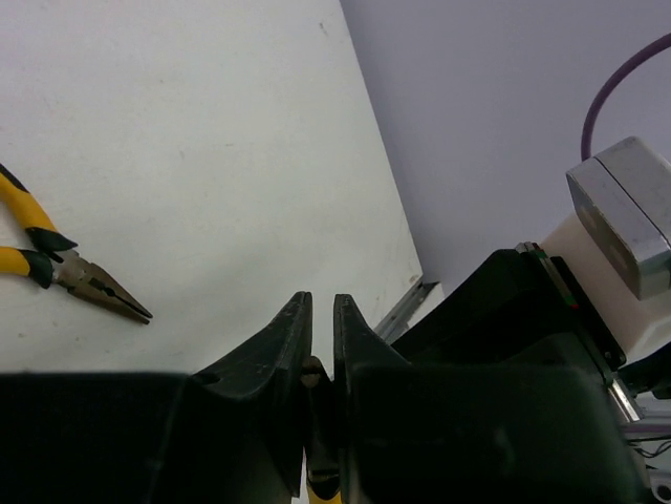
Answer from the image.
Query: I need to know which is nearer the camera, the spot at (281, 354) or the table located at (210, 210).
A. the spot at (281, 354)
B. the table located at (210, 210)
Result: A.
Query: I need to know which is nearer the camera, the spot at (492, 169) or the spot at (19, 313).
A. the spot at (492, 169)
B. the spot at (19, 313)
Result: B.
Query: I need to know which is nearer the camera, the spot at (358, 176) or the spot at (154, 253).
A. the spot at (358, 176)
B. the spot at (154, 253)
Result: B.
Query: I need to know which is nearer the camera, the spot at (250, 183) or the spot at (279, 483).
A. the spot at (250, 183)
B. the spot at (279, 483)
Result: B.
